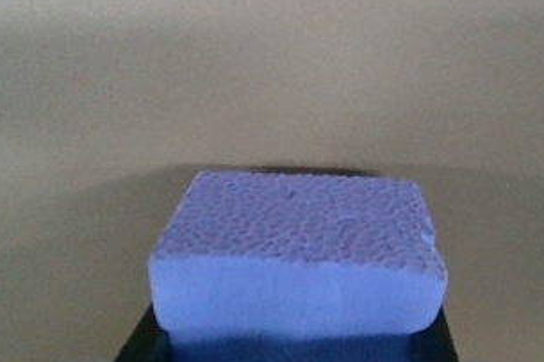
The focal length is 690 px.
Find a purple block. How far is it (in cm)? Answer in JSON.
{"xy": [289, 257], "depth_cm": 13.1}
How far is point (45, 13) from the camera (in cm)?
19.4
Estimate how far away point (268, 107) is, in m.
0.20
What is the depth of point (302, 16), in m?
0.20
